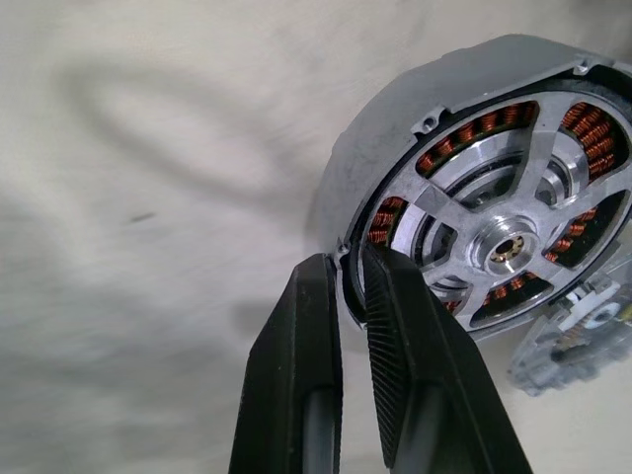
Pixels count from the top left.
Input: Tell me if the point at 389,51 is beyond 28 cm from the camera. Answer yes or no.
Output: No
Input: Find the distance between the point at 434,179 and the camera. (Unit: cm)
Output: Around 10.1 cm
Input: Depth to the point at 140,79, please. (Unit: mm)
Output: Around 107 mm
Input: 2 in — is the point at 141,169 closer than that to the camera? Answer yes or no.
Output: No
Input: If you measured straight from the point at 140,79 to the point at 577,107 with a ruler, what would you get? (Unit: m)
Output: Around 0.115 m
